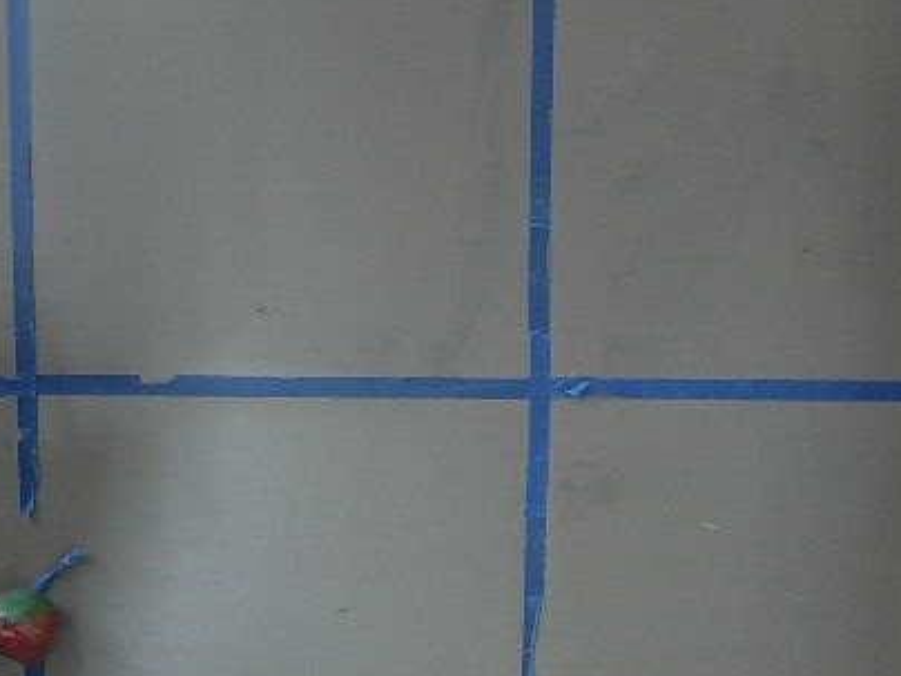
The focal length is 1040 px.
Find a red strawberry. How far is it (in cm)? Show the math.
Location: (21, 621)
Edge pixels: (4, 653), (35, 592)
Span in the image = sqrt((35 - 4)^2 + (653 - 592)^2) = 68 px
Physical span: about 3.1 cm
Distance from the camera = focal length * physical span / span in the image = 1040 * 3.1 / 68 = 47.4 cm
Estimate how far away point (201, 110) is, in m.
0.48
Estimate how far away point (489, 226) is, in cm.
48.7
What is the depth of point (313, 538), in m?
0.50
